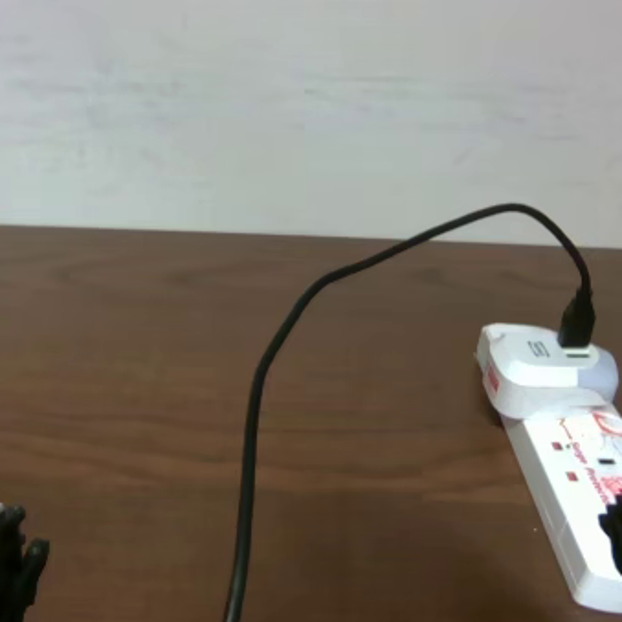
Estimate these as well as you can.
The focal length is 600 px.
1. Relative to my fingertips, how far to the side is the white adapter at (551, 384)?
Right by 13.8 cm
2. Camera-to-white adapter at (551, 384) range?
32.8 cm
